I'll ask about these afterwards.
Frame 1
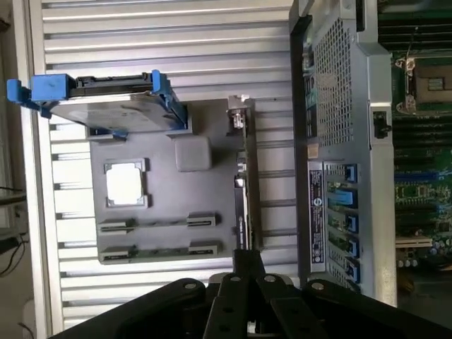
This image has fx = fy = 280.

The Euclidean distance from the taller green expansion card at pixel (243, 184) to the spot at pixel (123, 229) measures 16 cm.
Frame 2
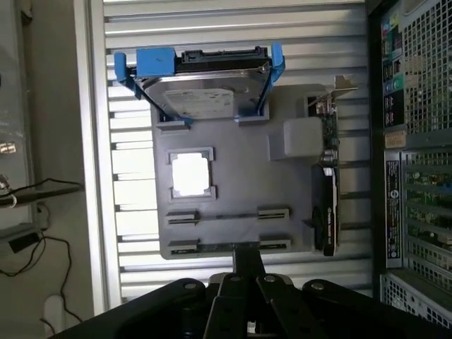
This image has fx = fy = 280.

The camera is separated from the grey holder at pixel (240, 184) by 34 cm.
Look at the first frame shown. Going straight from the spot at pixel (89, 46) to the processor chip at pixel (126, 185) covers 20 cm.
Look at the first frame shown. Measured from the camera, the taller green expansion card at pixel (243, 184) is 29 cm away.
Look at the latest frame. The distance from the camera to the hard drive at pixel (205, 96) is 24 cm.
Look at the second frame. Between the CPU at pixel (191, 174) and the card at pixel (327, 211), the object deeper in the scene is the CPU.
